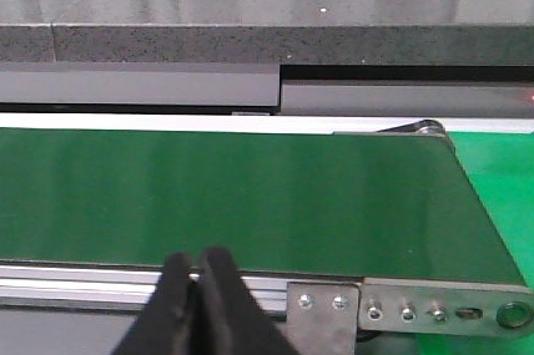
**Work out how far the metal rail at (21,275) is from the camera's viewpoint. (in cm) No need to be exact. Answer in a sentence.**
It's about 31 centimetres away.

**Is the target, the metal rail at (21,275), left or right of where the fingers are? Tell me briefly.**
My answer: left.

